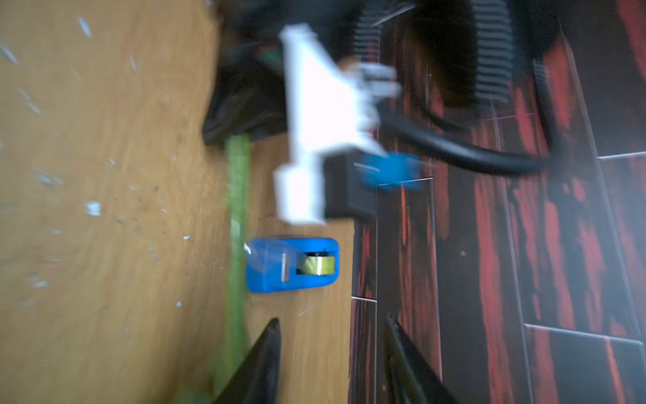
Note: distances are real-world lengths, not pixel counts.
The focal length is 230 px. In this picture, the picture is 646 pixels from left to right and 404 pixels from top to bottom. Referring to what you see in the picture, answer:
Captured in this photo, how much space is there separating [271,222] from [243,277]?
0.222 feet

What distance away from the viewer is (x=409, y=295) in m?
0.410

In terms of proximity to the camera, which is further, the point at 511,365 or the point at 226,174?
the point at 511,365

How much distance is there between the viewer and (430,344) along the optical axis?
0.376 metres

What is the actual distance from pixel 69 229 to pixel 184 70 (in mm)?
139

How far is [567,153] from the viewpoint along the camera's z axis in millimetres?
351

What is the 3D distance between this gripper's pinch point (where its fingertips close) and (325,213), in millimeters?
48

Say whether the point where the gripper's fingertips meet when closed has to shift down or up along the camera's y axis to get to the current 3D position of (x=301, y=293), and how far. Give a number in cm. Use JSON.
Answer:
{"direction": "down", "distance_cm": 7.0}

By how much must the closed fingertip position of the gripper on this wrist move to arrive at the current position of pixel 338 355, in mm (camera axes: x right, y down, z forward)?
(19, 198, 292)

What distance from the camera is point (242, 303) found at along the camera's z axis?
0.748 ft

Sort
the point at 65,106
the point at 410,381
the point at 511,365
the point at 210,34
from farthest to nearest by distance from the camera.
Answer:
the point at 511,365, the point at 210,34, the point at 65,106, the point at 410,381

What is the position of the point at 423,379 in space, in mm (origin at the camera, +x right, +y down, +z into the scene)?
(27, 47, 64)

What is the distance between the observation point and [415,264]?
0.421 meters

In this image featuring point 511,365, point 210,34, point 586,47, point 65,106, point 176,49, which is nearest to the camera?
point 65,106

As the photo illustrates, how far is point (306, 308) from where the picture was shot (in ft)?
1.051

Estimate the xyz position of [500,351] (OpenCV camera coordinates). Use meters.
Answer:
(0.253, 0.205, 0.329)

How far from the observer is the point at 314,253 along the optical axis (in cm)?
26.6

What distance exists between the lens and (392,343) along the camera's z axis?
8.3cm

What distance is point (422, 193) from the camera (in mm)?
448

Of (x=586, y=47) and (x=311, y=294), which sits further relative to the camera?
(x=586, y=47)

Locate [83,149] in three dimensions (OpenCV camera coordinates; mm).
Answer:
(-149, -29, 138)

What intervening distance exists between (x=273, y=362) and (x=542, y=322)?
409mm

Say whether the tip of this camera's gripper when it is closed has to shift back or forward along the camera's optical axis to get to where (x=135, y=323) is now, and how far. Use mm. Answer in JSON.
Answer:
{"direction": "forward", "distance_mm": 58}

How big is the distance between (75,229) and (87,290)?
0.034m

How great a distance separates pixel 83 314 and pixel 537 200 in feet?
1.728

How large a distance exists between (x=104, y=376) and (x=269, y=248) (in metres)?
0.135

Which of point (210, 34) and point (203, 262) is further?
point (210, 34)
